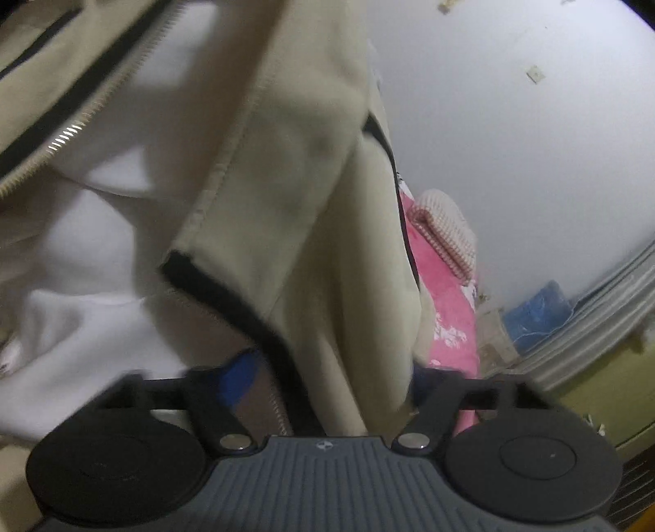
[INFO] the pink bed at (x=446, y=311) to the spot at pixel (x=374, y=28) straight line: 160 centimeters
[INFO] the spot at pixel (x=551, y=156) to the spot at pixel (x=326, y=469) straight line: 170 centimeters
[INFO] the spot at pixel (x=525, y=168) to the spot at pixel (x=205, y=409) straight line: 166 centimeters
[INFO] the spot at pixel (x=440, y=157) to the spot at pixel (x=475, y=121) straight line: 28 centimeters
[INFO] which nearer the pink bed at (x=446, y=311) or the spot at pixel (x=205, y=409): the spot at pixel (x=205, y=409)
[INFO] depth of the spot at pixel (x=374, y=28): 124 centimeters
